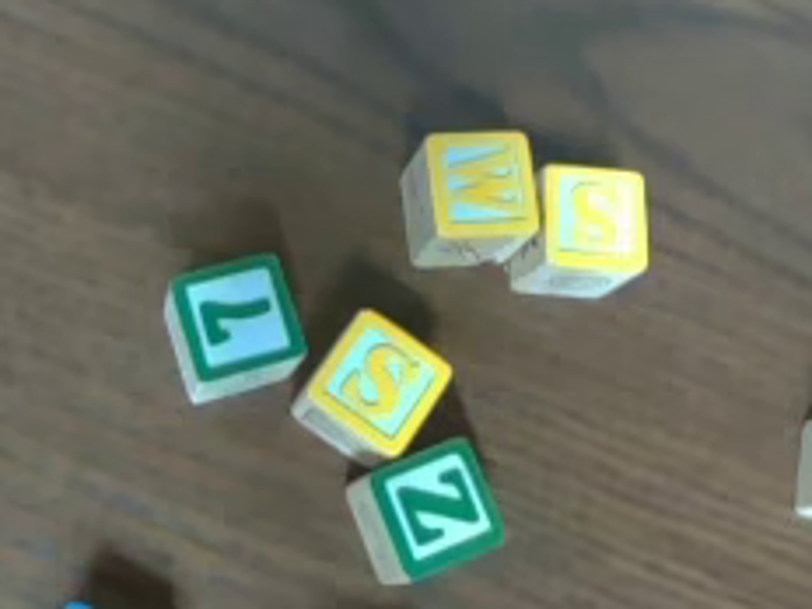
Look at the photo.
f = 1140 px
Q: Can the hand, opened 0.5 inches, get around the yellow cube located at <369, 397>? (Y/N)
A: N
